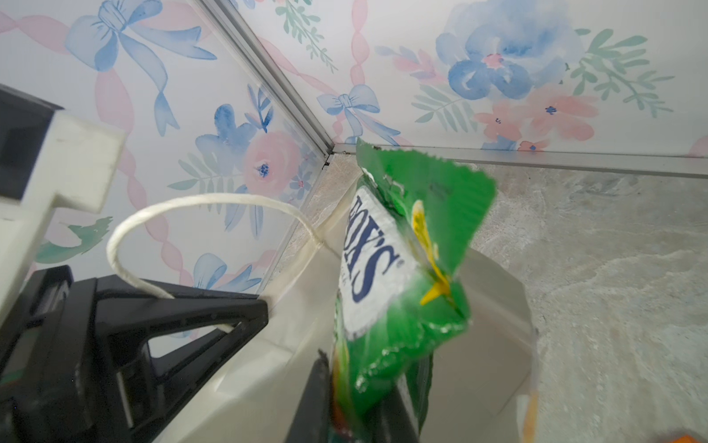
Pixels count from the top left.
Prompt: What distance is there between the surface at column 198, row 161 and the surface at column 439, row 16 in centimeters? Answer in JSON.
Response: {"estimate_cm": 42.2}

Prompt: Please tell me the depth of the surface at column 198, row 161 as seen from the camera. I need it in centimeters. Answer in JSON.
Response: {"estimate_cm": 50.5}

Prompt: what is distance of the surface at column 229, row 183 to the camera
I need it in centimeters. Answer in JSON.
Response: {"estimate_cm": 55.5}

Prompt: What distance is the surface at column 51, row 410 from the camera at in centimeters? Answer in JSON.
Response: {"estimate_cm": 9.3}

